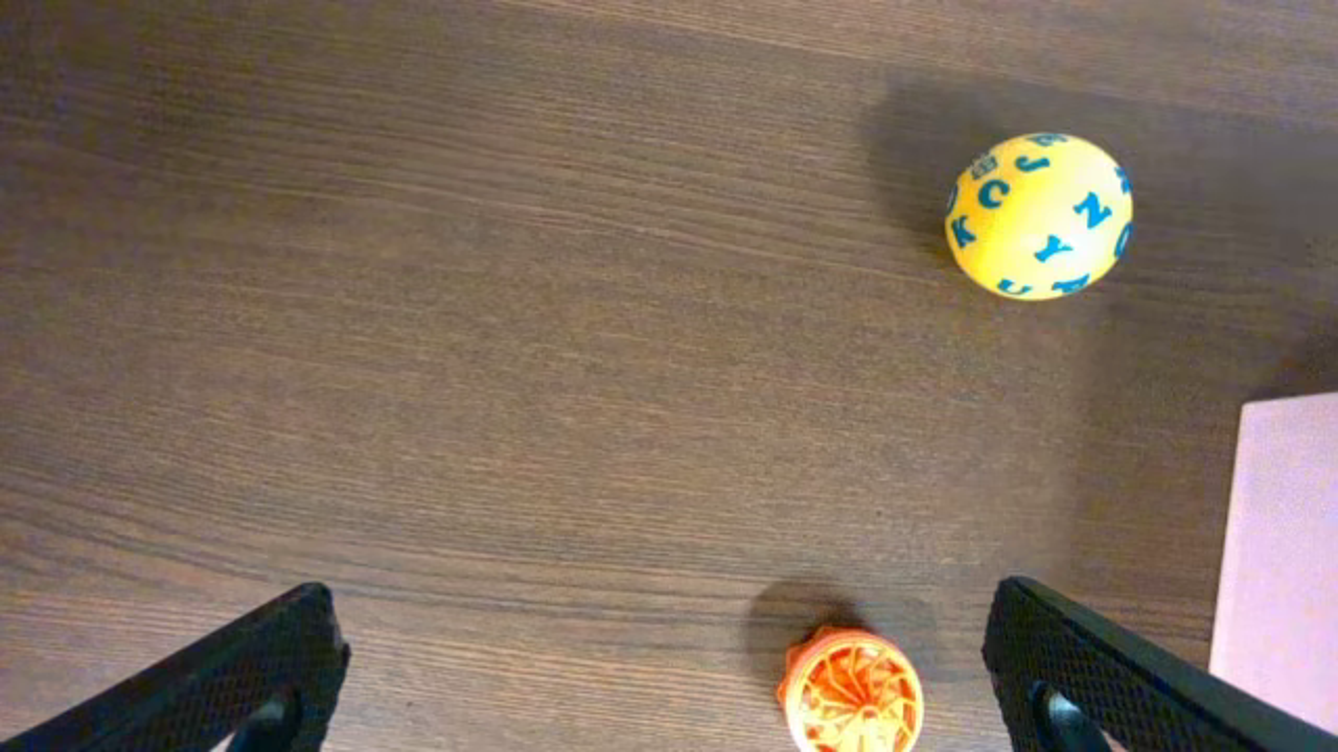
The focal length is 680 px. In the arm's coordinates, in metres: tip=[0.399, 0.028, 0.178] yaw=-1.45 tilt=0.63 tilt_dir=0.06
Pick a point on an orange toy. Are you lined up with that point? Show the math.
Orange toy: at (847, 692)
Where the gripper would land, going straight down: (647, 537)
Error right in the image ≈ 0.074 m
Error up in the image ≈ -0.053 m
Image right, in the arm's axes = (cos(yaw), sin(yaw)) = (cos(-1.45), sin(-1.45)) = (0.121, -0.993)
Image up, in the arm's axes = (-sin(yaw), cos(yaw)) = (0.993, 0.121)
Move = error right × image right + error up × image up = 0.074 × (0.121, -0.993) + (-0.053) × (0.993, 0.121) = (-0.044, -0.080) m
Goal = tip + move = (0.399, 0.028) + (-0.044, -0.080) = (0.355, -0.052) m
Distance to move = √((-0.044)² + (-0.080)²) = 0.091 m
Lined up (within 0.02 m)? 0.091 ≥ 0.02, so no
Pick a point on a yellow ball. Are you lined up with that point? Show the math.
Yellow ball: at (1037, 222)
Where the gripper would land, going straight down: (647, 537)
Error right in the image ≈ 0.139 m
Error up in the image ≈ 0.117 m
Image right, in the arm's axes = (cos(yaw), sin(yaw)) = (cos(-1.45), sin(-1.45)) = (0.121, -0.993)
Image up, in the arm's axes = (-sin(yaw), cos(yaw)) = (0.993, 0.121)
Move = error right × image right + error up × image up = 0.139 × (0.121, -0.993) + 0.117 × (0.993, 0.121) = (0.133, -0.124) m
Goal = tip + move = (0.399, 0.028) + (0.133, -0.124) = (0.532, -0.096) m
Distance to move = √(0.133² + (-0.124)²) = 0.182 m
Lined up (within 0.02 m)? 0.182 ≥ 0.02, so no
